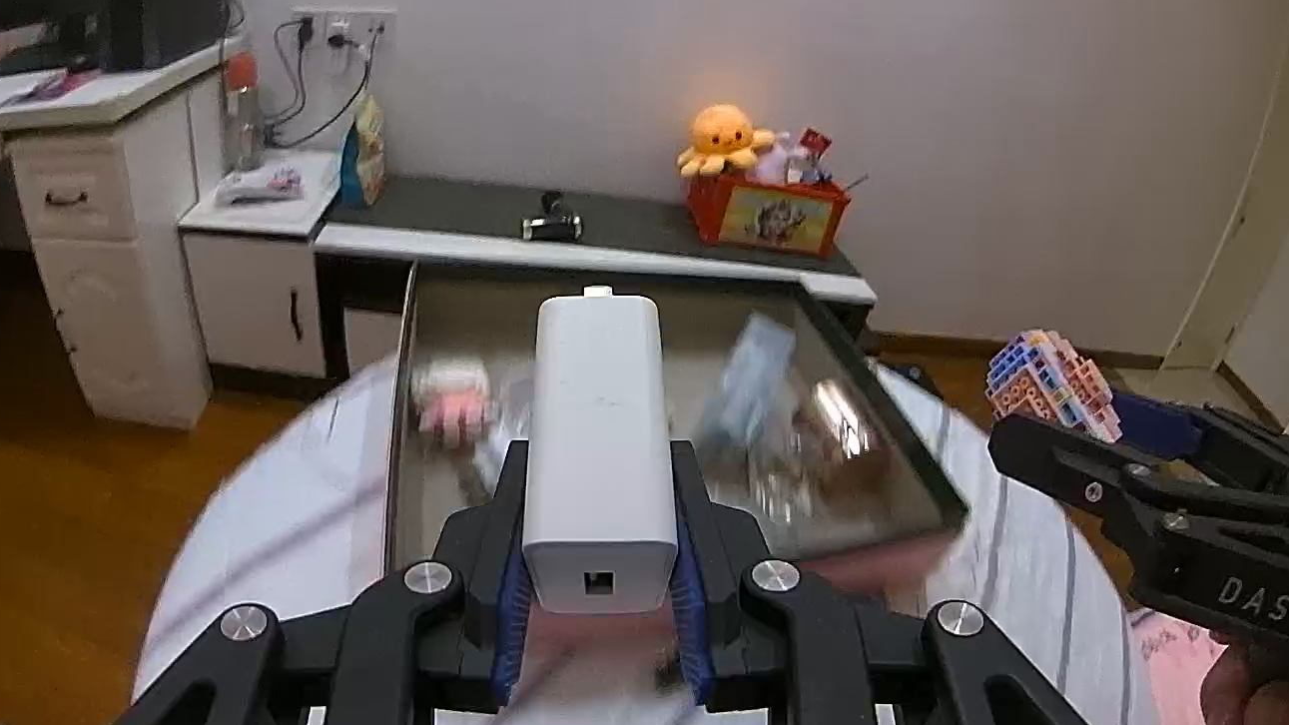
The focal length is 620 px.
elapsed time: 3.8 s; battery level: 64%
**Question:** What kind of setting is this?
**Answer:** A room in a home

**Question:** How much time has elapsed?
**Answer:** The elapsed time is 3.8 s.

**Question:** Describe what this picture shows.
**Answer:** A black gripper holds a white oblong device over an open box on a round table, while another gripper at the right holds a colourful brick model in a room with cabinets along the wall.

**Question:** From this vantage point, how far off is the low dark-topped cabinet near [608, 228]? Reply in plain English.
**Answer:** The low dark-topped cabinet near [608, 228] has a depth from the camera of 132.0 centimeters.

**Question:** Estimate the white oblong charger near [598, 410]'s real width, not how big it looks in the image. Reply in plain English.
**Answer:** The estimated width of the white oblong charger near [598, 410] is 2.2 centimeters.

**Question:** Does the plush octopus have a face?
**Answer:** Yes, it does.

